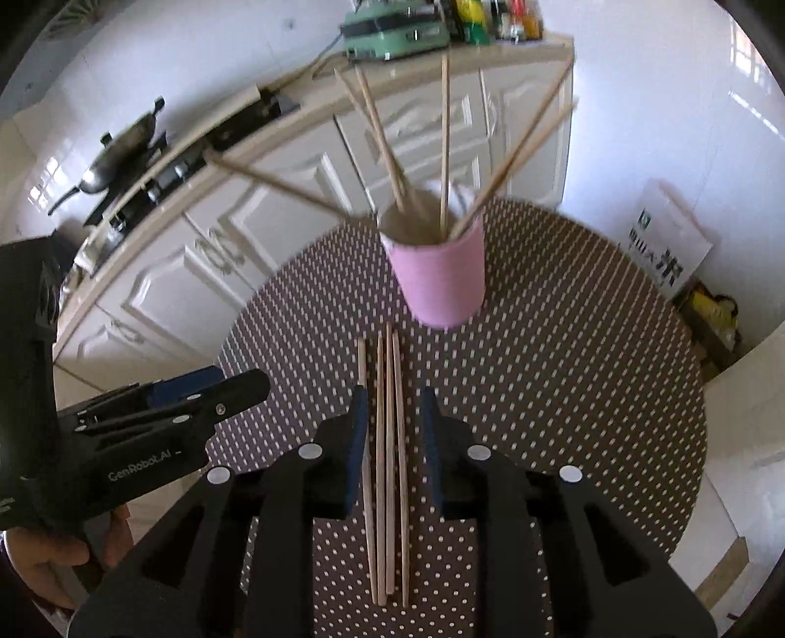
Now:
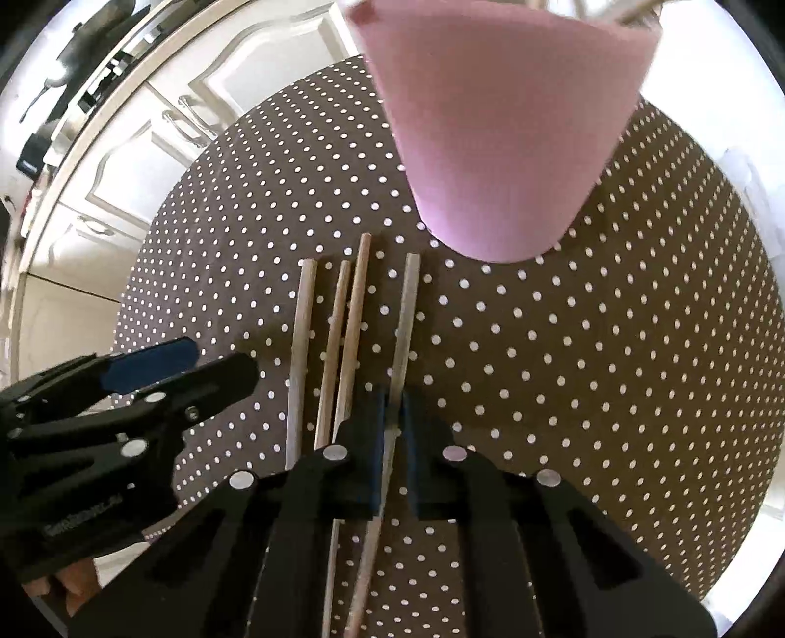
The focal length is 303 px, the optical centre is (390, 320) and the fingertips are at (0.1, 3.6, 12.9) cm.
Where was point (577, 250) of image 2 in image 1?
[495, 304]
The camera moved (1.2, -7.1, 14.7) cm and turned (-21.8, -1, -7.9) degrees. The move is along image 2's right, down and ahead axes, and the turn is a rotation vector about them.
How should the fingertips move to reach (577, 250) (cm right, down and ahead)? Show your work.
In image 1: (495, 304)
Lens distortion: too large to triangulate
Estimated depth ≈ 11.1 cm
Right of the camera ≈ 8.1 cm
Down from the camera ≈ -3.1 cm
Offset = (right, down, depth) - fingertips = (8.1, -3.1, 11.1) - (0.1, 3.6, 12.9) = (8.0, -6.7, -1.8) cm
Between the fingers? no
